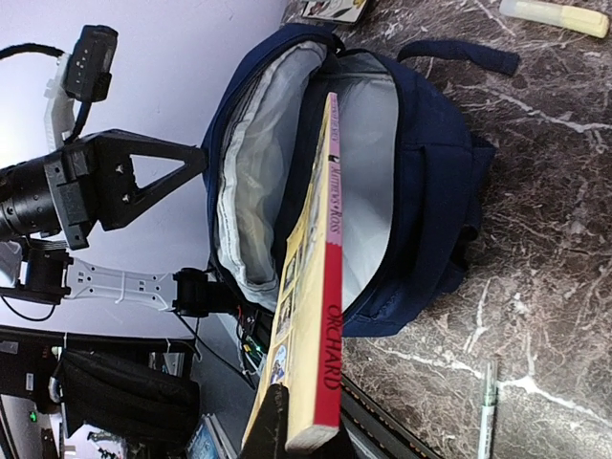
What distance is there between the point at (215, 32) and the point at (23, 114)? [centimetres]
48.6 centimetres

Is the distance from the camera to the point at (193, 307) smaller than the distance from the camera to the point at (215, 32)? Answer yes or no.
Yes

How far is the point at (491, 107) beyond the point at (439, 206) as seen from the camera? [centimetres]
5.3 centimetres

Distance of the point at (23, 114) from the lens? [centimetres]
50.4 centimetres

